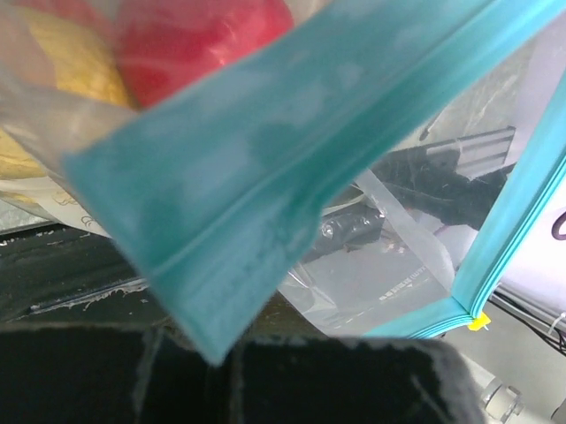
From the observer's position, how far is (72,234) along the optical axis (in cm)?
27.0

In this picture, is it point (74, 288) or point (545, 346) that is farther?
point (545, 346)

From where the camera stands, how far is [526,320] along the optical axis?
71.4 centimetres

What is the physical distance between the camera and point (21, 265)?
25.5cm

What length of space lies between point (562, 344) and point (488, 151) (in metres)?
0.359

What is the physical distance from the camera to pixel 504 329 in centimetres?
77.4

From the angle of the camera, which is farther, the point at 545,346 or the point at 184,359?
the point at 545,346

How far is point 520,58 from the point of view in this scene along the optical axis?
602 millimetres

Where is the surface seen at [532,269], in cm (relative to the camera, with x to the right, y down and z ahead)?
(45.4, 10.6, 71.1)

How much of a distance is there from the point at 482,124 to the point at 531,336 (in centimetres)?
42.3

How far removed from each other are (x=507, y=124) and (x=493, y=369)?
49.8 cm

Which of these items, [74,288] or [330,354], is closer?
[330,354]

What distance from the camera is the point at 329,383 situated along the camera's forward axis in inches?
1.22

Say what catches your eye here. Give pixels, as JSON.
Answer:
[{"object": "zipper", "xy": [244, 221]}]

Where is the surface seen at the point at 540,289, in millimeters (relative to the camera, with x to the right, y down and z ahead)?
(466, 140, 708)

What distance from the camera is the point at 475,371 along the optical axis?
2.592 ft

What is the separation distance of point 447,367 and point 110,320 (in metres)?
0.334

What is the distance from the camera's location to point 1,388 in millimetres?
29
